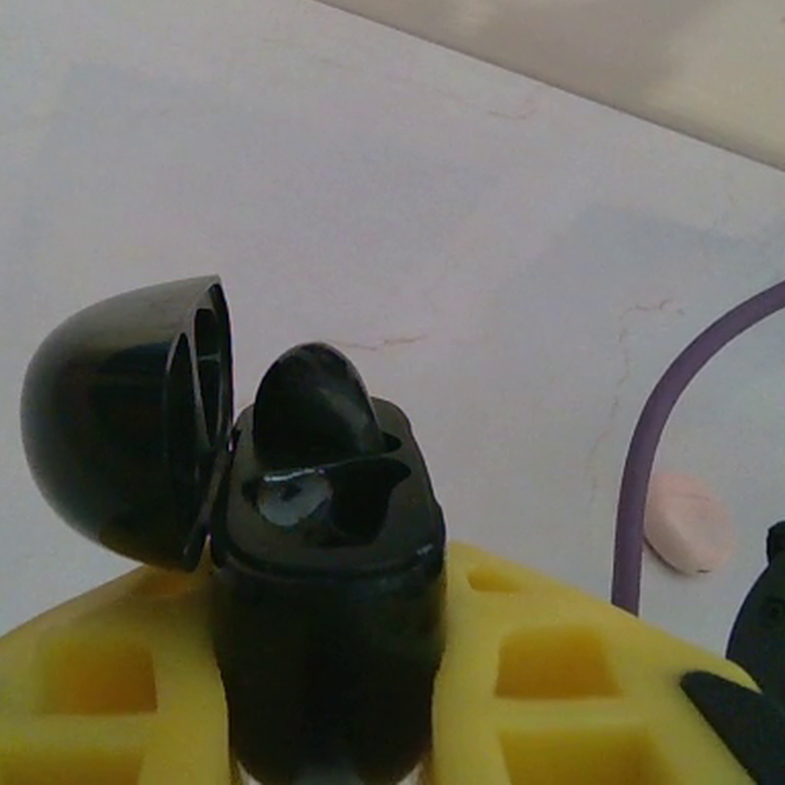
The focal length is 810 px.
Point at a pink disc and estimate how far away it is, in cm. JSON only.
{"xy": [687, 526], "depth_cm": 36.6}
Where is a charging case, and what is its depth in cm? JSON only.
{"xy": [326, 591], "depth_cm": 6.0}
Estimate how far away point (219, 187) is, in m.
0.387
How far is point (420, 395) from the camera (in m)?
0.365
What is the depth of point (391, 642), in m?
0.062
